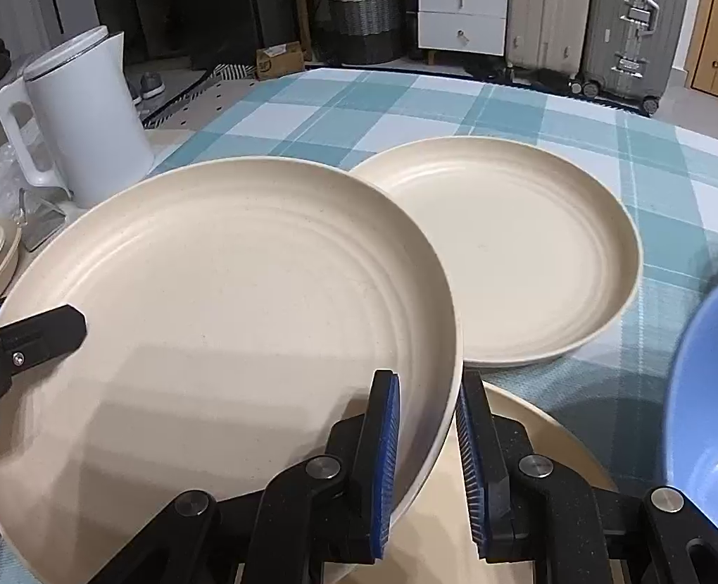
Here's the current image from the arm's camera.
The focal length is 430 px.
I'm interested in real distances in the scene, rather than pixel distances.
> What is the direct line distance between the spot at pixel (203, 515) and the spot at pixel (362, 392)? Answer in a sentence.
The segment joining the spot at pixel (203, 515) and the spot at pixel (362, 392) has a length of 9.0 centimetres.
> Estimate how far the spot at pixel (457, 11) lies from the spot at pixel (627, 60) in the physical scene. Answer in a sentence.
distance from the spot at pixel (627, 60) to the spot at pixel (457, 11) is roughly 74.5 centimetres
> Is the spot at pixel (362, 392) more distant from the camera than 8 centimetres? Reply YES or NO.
YES
